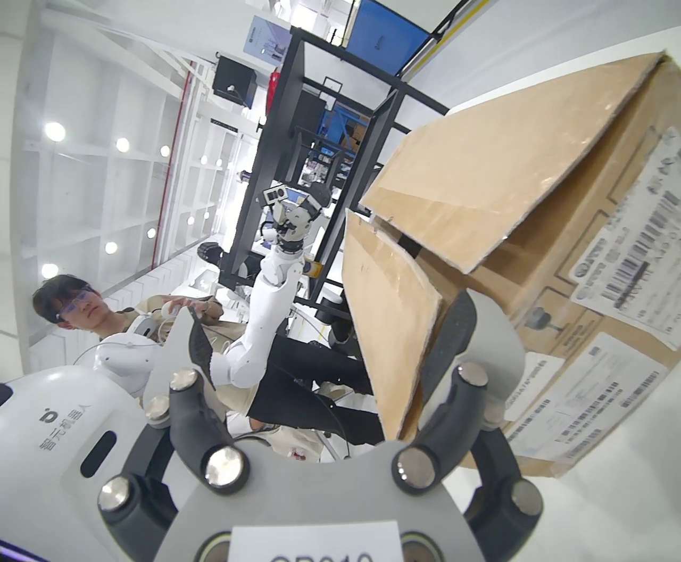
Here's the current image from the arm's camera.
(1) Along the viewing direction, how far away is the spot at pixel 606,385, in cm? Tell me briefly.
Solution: Measured from the camera, the spot at pixel 606,385 is 15.1 centimeters away.
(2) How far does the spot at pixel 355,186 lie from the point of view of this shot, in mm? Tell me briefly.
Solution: From the viewpoint of this photo, the spot at pixel 355,186 is 895 millimeters away.
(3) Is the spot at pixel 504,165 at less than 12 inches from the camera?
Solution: Yes
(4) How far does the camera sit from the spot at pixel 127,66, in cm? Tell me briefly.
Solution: The spot at pixel 127,66 has a depth from the camera of 311.6 centimeters.
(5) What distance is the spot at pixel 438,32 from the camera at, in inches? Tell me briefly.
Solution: From the lens, the spot at pixel 438,32 is about 102.5 inches away.
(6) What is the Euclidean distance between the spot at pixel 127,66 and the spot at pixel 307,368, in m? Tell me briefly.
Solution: From the spot at pixel 127,66 to the spot at pixel 307,368 it is 4.696 meters.
